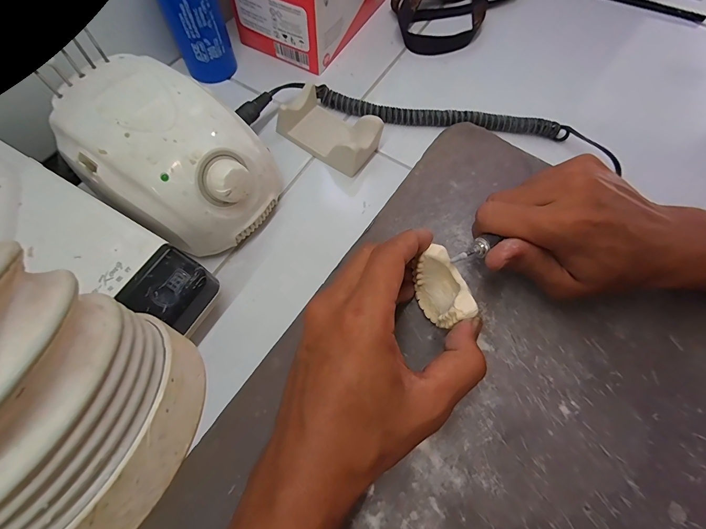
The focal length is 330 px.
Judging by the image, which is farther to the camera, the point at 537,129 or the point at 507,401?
the point at 537,129

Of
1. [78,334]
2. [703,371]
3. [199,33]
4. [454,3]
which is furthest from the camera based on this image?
[454,3]

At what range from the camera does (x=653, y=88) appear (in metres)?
0.474

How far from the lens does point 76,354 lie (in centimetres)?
6.6

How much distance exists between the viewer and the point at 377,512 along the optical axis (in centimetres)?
20.3

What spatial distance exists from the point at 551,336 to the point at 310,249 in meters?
0.197

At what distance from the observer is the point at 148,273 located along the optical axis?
18.8 cm

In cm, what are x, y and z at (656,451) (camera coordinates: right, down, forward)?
(20.4, 12.5, 22.3)

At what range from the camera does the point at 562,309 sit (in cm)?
25.8

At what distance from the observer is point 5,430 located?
0.184ft

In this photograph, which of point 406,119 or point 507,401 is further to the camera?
point 406,119

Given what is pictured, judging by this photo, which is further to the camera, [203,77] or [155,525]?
[203,77]

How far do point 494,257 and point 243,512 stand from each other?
20.4cm

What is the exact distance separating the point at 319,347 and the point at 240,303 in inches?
4.32

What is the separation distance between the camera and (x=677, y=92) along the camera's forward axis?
1.504 ft

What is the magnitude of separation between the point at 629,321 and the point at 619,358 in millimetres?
31

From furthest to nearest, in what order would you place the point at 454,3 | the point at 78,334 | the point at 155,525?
1. the point at 454,3
2. the point at 155,525
3. the point at 78,334

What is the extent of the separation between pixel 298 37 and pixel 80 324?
344mm

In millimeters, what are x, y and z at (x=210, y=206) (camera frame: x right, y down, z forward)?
(-98, -40, 230)

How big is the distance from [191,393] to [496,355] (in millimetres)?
218

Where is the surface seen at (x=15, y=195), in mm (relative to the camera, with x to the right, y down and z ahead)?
(-206, -42, 202)

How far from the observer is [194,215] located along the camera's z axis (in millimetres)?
225

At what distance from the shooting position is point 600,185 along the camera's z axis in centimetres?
21.0
